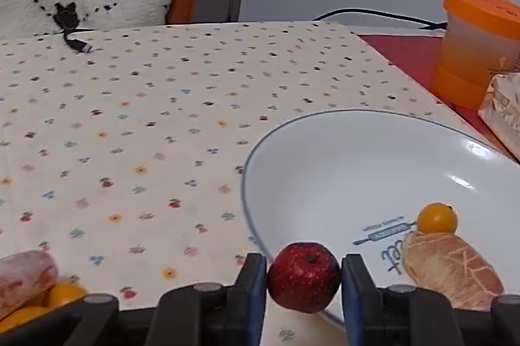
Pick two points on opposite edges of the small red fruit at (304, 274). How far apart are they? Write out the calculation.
Actual size ≈ 2.2 cm
Opposite edges: (298, 310), (310, 242)
Apparent size = sqrt((310 - 298)^2 + (310 - 242)^2) = 69 px
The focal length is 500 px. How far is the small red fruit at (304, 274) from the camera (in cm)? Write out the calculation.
Distance from the camera = focal length * actual size / apparent size = 500 * 2.2 / 69 = 15.9 cm
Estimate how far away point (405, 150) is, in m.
0.347
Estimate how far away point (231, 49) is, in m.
0.497
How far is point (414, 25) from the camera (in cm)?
114.4
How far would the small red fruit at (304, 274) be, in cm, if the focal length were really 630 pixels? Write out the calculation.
Distance from the camera = focal length * actual size / apparent size = 630 * 2.2 / 69 = 20.1 cm
